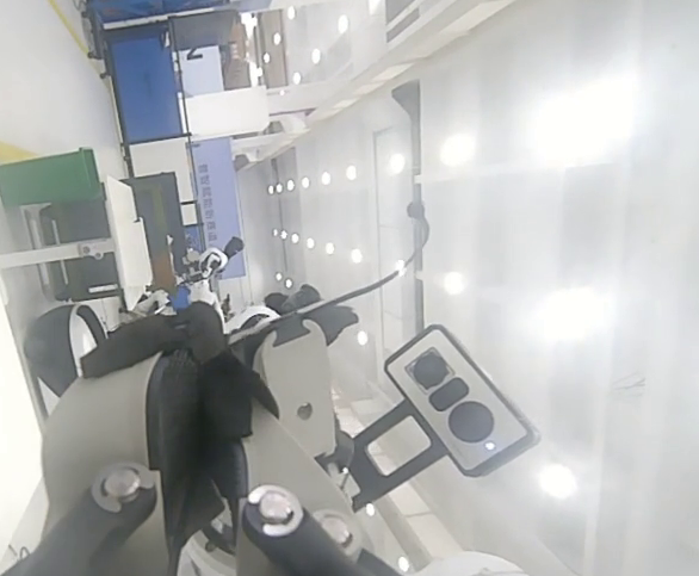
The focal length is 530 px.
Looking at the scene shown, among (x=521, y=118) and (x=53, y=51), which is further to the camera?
(x=521, y=118)

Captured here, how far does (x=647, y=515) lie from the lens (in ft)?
20.03

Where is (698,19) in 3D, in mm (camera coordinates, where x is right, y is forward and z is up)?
(3219, 6858, 2519)

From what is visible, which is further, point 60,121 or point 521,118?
point 521,118

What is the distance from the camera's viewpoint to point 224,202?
298.99 inches

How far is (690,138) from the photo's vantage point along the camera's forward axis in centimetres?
665.2

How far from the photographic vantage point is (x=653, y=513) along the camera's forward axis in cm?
607.9

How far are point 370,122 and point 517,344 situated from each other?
154.33 inches

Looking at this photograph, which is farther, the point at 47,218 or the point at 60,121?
the point at 60,121

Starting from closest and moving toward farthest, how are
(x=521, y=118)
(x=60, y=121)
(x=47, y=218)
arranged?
(x=47, y=218) < (x=60, y=121) < (x=521, y=118)

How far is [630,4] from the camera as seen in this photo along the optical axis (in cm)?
735.7

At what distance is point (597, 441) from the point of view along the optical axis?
671.8 cm

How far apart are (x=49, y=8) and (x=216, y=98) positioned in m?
3.07

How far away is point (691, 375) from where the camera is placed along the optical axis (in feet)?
20.27

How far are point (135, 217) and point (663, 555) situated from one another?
6.05 metres

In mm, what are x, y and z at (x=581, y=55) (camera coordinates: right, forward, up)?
(2478, 7657, 2582)

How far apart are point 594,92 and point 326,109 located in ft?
10.92

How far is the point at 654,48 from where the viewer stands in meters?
7.12

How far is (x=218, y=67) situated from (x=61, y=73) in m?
3.13

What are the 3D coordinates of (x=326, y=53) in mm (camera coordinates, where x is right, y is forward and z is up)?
(-510, 8584, 3336)

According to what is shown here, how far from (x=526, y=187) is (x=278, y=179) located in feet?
10.97

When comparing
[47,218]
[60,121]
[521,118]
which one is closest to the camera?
[47,218]

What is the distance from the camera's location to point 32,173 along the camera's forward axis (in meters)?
2.45
